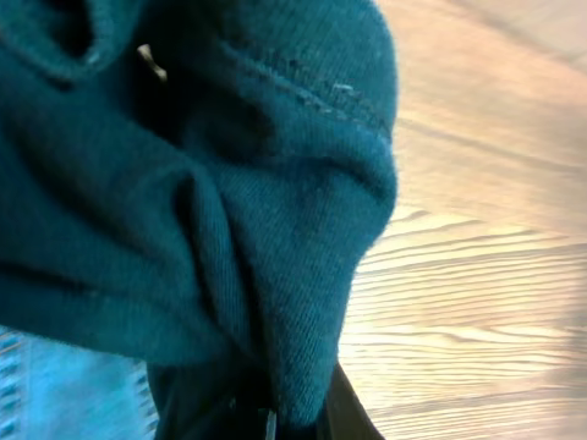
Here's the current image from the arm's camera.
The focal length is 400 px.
**Question:** Identify whichever of pixel <317, 339> and pixel <440, 232> lies farther from the camera. Answer in a sentence.
**Answer:** Measured from the camera, the farther of pixel <317, 339> and pixel <440, 232> is pixel <440, 232>.

**Question:** Determine whether pixel <498, 25> is located at a distance greater than 30 centimeters from the camera. True or false?
**Answer:** true

**Question:** How much farther off is pixel <568, 81> than pixel <424, 231>? Answer in a sentence.
**Answer:** The additional distance from the camera to pixel <568, 81>, beyond pixel <424, 231>, is 15.6 centimeters.

**Question:** Depth of pixel <516, 337> from the viewer? Answer in a sentence.
**Answer:** From the lens, pixel <516, 337> is about 46.2 centimeters away.

**Question:** Distance of pixel <472, 253> from the lens? Answer in a sentence.
**Answer:** Pixel <472, 253> has a depth from the camera of 44.0 centimeters.

